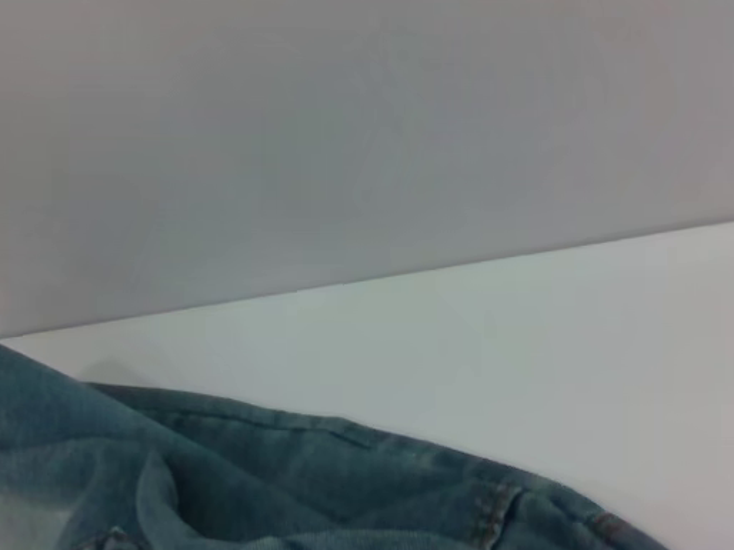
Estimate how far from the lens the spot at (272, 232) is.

48 centimeters.

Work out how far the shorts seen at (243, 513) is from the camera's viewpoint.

36 centimeters.

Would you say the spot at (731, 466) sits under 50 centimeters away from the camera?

Yes.

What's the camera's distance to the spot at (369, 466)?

37 centimeters.

